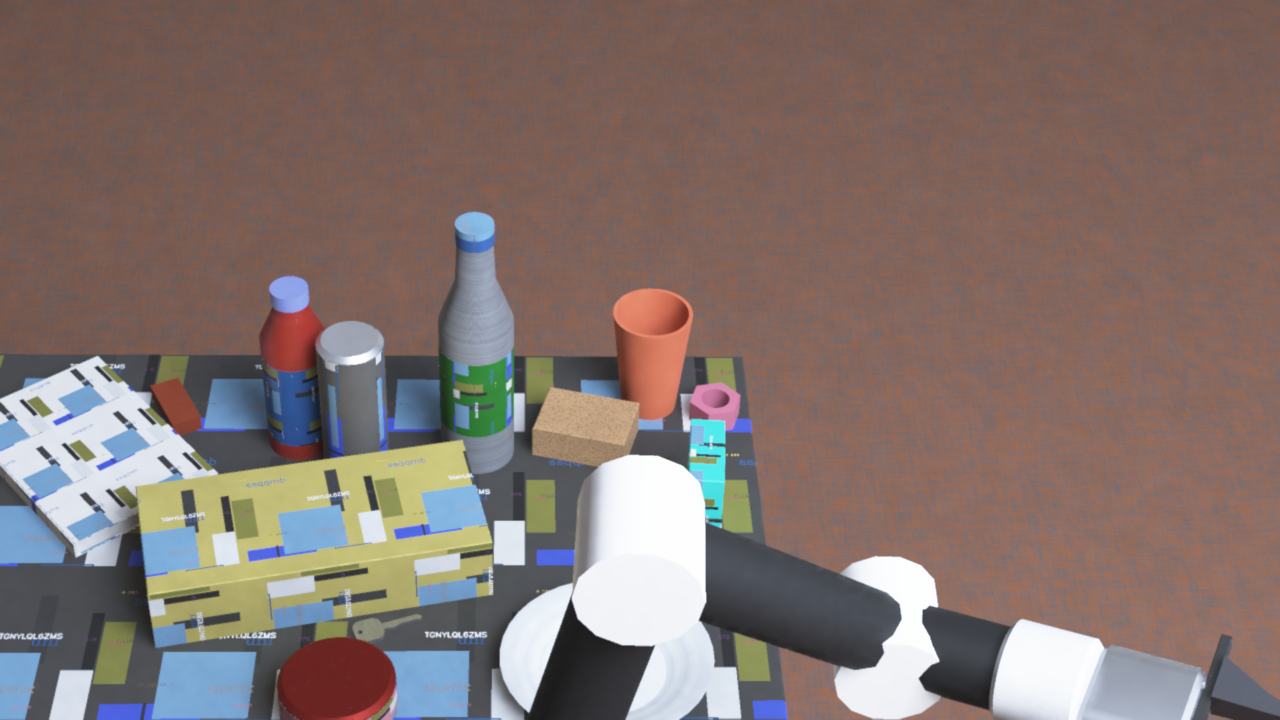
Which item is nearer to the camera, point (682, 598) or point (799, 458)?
point (682, 598)

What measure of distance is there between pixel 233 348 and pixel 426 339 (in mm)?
257

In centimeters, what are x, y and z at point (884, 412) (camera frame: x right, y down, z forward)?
(32.1, 6.9, 276.6)

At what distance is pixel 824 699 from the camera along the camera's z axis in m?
2.38

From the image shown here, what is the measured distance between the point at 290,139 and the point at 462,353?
163.8 centimetres

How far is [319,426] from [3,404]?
269 millimetres

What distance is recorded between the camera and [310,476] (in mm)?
1637

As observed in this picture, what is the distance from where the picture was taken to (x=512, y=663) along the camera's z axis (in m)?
1.55

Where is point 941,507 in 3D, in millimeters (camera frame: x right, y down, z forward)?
(376, 184, 2629)

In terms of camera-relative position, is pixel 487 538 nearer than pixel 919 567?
No

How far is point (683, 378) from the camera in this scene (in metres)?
1.84

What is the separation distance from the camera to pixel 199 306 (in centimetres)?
288.4

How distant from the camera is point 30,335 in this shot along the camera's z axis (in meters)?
2.82

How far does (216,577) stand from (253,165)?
168.4cm

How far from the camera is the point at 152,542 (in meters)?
1.57

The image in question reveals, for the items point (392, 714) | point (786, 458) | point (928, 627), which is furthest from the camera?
point (786, 458)

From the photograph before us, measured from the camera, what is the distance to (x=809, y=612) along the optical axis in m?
1.09
